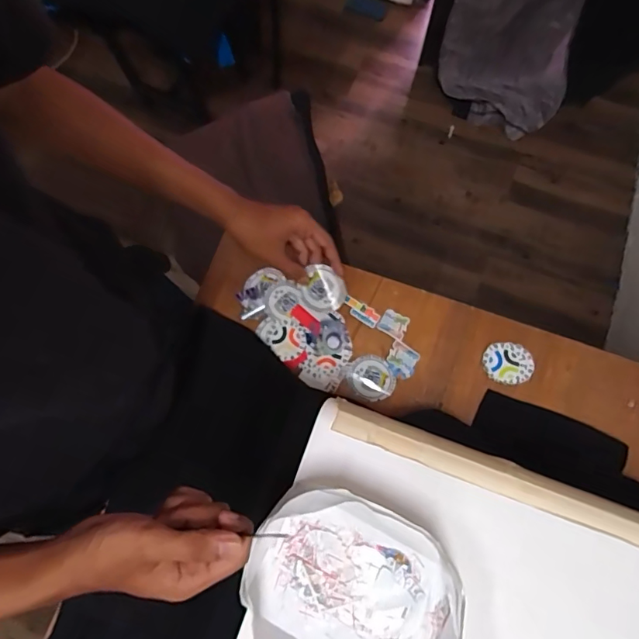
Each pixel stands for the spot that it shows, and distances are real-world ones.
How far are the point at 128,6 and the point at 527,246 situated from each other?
1519 millimetres

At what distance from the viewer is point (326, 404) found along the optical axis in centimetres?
53.0

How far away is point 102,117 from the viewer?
0.466 meters

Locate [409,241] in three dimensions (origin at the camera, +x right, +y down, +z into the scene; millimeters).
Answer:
(293, -256, 1569)

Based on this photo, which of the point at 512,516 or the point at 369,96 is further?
the point at 369,96

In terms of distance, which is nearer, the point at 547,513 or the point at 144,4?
the point at 547,513

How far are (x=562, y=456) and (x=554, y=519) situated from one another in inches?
7.05

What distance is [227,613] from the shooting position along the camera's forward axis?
0.610 metres

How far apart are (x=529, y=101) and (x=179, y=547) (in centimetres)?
178.9

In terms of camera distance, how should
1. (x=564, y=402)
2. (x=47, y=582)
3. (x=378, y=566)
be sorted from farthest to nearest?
(x=564, y=402)
(x=378, y=566)
(x=47, y=582)

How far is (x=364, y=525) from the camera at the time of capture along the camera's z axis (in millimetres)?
483

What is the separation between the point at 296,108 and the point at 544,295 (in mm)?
1000

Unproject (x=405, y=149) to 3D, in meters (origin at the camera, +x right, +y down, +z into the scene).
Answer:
(0.301, -0.599, 1.666)

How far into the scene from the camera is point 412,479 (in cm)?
49.9

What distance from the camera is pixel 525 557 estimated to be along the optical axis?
0.477 m

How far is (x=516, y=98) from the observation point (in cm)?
164.3

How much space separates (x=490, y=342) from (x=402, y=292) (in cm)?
14.1

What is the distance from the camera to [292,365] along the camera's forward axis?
0.689 m

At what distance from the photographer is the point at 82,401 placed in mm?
368

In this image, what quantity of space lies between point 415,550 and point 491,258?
48.98 inches

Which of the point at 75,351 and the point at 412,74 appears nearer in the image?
the point at 75,351

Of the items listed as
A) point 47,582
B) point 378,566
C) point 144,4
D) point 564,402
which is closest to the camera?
point 47,582

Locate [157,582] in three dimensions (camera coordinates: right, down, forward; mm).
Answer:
(-116, 187, 362)
